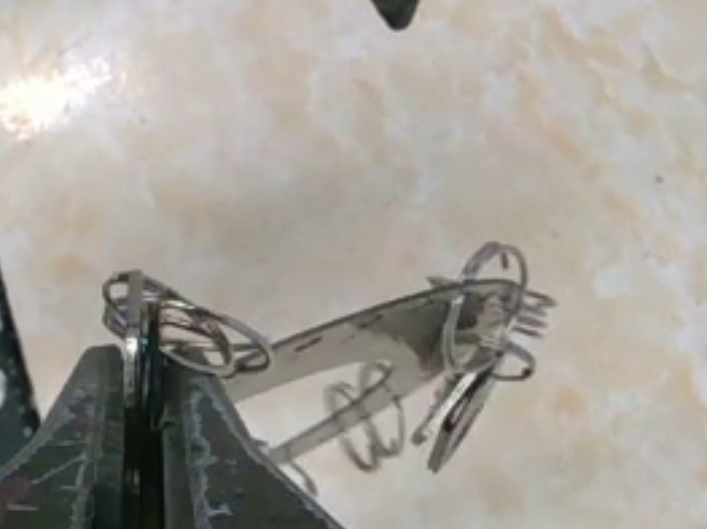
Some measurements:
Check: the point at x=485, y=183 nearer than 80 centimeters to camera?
Yes.
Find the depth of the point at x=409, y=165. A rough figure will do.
About 52 centimeters from the camera.
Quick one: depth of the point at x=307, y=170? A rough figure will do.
About 51 centimeters.
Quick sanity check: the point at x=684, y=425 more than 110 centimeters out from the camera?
No.
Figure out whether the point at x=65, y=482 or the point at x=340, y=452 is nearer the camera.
Looks like the point at x=65, y=482.
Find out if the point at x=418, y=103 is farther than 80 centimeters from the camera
No.
